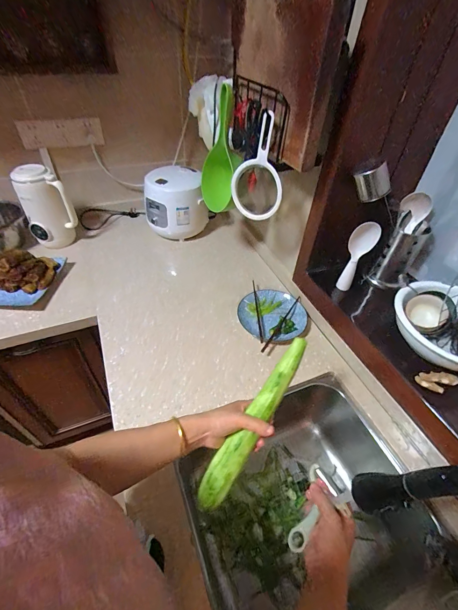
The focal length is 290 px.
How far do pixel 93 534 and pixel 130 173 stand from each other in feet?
3.74

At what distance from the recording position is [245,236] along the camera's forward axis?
3.610 feet

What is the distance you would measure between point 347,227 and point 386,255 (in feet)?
0.42

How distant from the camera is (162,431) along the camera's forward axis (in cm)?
45.0

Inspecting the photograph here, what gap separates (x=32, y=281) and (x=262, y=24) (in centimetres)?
82.5

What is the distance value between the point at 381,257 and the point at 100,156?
97.0cm

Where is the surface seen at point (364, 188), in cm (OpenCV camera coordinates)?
(29.3, -25.1, 63.5)

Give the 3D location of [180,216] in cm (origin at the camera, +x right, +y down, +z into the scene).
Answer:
(-16.5, -30.3, 100.0)

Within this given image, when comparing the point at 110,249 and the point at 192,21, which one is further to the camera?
the point at 110,249

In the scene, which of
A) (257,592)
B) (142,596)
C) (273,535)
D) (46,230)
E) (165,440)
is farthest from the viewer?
(46,230)

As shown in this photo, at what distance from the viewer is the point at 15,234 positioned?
907 mm

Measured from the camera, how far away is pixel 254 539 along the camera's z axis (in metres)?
0.65

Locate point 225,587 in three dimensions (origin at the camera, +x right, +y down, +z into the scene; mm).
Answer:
(-6, 577, 598)

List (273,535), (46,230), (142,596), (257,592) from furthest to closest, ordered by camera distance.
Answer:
(46,230), (273,535), (257,592), (142,596)

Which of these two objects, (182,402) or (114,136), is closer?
(182,402)

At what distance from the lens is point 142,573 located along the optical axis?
262mm

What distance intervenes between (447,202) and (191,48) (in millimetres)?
867

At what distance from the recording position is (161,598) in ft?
0.87

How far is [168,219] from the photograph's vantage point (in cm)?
101.3

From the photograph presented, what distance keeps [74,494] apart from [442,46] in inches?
34.55

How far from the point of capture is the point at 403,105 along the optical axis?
0.59m

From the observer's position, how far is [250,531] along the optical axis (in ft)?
2.17

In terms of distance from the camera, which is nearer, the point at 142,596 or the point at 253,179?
the point at 142,596
